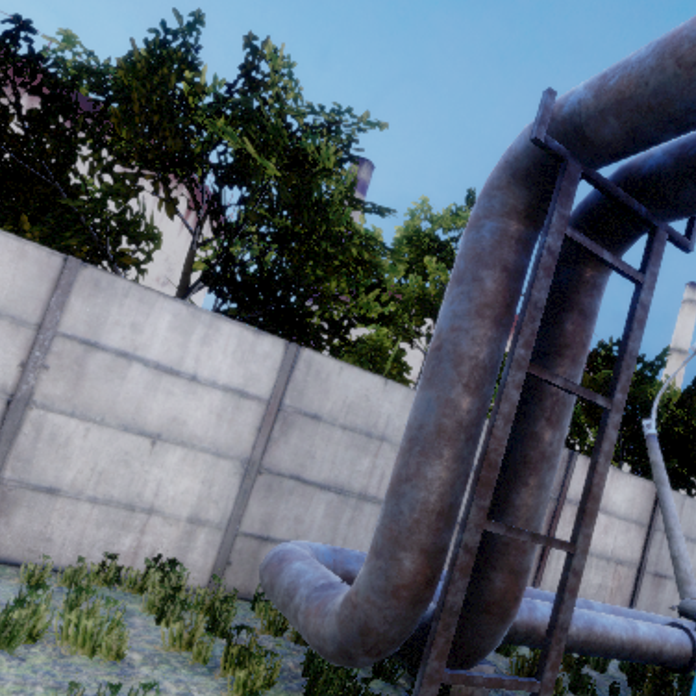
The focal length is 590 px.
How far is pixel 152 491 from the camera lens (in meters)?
8.13

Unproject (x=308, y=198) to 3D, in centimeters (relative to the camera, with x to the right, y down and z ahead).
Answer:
(-59, -249, 1060)

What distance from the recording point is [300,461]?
8819 millimetres

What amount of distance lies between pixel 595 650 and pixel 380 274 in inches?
335

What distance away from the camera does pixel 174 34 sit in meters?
11.2

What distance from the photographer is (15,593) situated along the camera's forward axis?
6638 mm

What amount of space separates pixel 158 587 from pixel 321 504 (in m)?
2.58

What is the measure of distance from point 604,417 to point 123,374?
6.15 meters

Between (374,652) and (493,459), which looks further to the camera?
(374,652)

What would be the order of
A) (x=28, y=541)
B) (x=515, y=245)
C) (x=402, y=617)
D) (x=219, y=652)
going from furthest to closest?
(x=28, y=541), (x=219, y=652), (x=515, y=245), (x=402, y=617)

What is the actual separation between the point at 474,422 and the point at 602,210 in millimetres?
2062

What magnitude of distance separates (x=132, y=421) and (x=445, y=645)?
5728 millimetres

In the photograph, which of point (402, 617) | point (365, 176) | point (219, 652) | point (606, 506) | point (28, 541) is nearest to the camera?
point (402, 617)

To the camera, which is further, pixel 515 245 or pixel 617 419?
pixel 515 245

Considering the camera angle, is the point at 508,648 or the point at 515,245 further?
the point at 508,648

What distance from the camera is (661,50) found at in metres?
3.36

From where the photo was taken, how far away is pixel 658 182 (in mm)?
4243

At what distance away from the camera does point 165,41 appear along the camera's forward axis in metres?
11.1

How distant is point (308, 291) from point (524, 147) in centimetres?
808

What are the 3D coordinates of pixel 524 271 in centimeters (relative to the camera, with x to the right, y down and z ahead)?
(141, -60, 459)

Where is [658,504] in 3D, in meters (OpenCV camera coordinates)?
(6.75, 3.39, 11.80)

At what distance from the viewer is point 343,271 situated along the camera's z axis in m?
11.7

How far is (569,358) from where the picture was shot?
468 cm
